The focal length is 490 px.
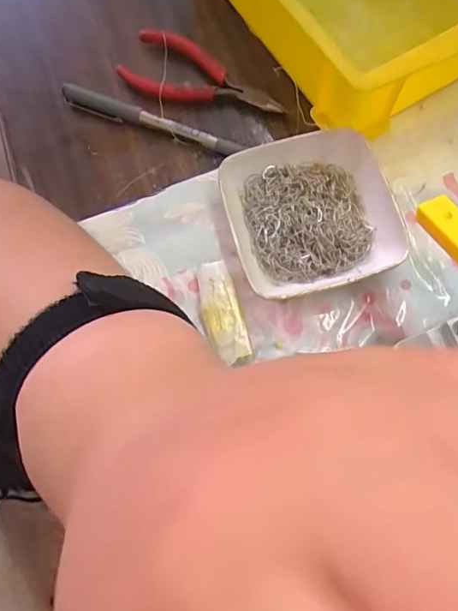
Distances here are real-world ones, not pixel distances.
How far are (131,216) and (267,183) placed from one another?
8.9 centimetres

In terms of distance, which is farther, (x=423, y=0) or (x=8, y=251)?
(x=423, y=0)

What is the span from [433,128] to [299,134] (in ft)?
0.320

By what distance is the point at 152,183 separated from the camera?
0.314 meters

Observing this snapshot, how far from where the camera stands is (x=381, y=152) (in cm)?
30.6

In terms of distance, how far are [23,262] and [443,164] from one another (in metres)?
0.256

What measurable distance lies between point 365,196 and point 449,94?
0.107m

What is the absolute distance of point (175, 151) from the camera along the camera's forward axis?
317 mm

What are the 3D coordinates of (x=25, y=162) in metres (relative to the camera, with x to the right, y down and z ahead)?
(-0.133, -0.095, 0.321)

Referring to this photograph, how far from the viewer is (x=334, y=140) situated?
0.290 m

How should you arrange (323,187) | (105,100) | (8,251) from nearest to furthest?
(8,251) < (323,187) < (105,100)

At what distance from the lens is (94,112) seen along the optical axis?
1.072 ft

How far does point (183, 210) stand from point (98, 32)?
180 millimetres

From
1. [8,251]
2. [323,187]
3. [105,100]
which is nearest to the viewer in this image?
[8,251]

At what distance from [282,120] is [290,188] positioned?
0.204 ft

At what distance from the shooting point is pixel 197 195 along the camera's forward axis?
1.015ft

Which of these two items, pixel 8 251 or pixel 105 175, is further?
pixel 105 175

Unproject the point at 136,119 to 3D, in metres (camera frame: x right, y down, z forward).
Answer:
(-0.062, -0.126, 0.320)

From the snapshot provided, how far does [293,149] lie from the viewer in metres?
0.292

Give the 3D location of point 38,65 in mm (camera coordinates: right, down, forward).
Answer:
(-167, -211, 416)

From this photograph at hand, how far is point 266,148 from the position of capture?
289 millimetres

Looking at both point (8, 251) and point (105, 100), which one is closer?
point (8, 251)

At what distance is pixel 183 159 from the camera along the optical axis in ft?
1.038
